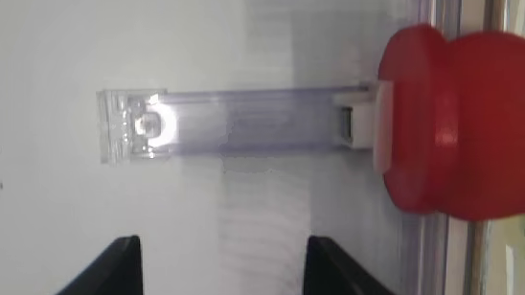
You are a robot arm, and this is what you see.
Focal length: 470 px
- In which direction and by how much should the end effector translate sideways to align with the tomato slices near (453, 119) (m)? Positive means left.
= -0.085
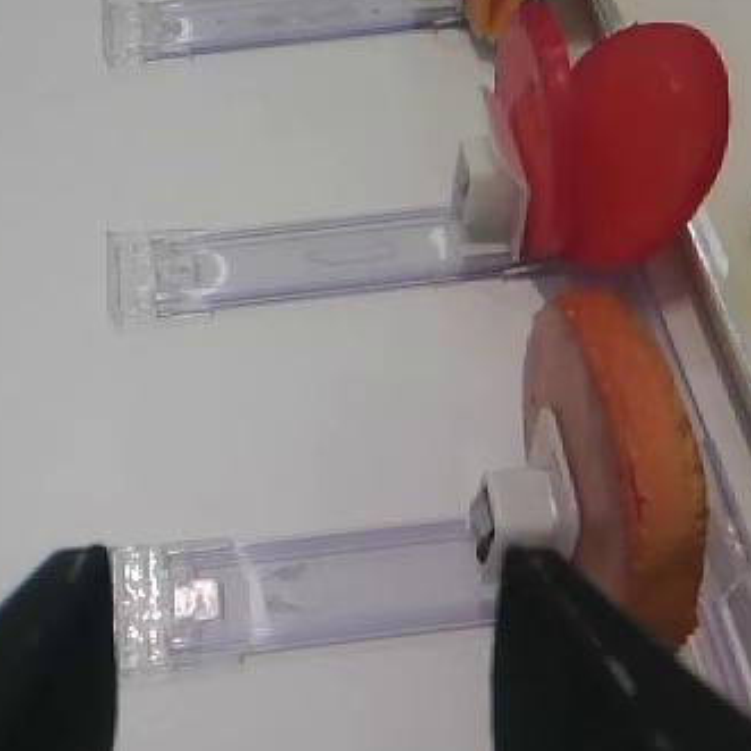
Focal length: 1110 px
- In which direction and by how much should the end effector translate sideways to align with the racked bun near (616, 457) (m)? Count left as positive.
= -0.071
